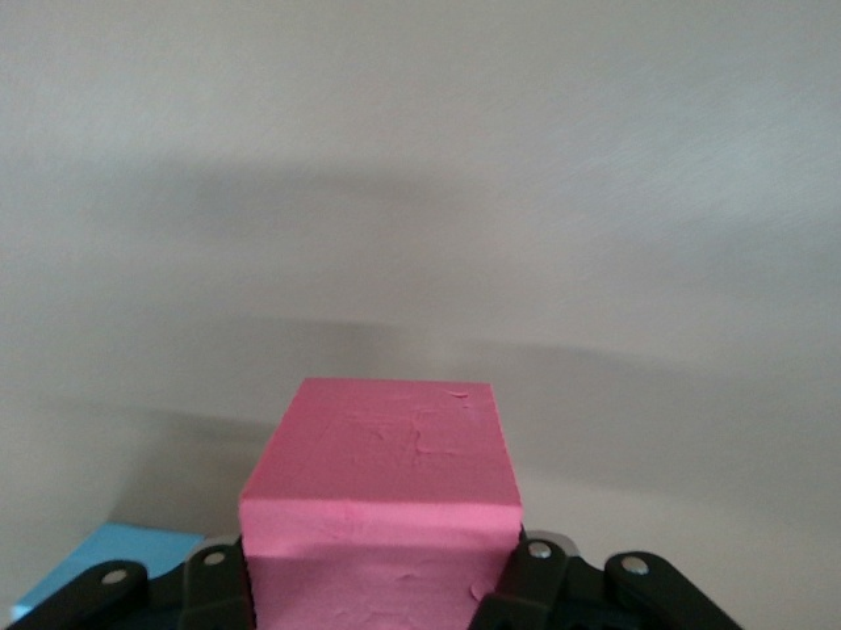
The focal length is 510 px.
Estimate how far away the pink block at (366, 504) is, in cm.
10.7
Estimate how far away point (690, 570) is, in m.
0.263
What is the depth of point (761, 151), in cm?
21.0
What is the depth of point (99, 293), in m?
0.253
